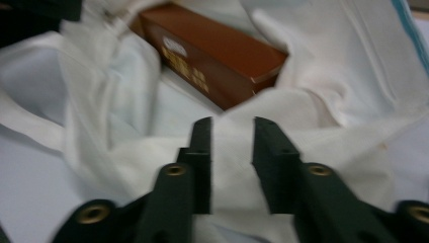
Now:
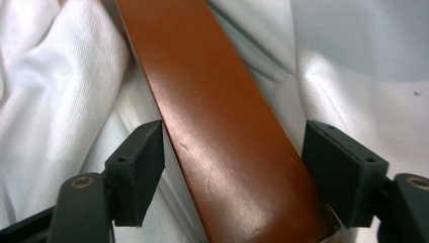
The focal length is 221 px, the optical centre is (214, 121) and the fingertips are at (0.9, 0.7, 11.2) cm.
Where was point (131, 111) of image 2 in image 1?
[170, 81]
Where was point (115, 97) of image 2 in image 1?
[160, 74]
